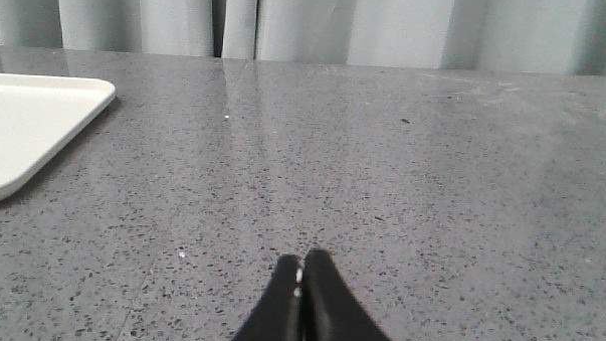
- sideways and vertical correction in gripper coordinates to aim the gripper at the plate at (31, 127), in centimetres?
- Left by 21.6cm; down by 4.6cm.
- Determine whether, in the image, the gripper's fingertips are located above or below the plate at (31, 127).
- Below.
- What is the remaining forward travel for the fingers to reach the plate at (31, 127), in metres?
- 0.276m.
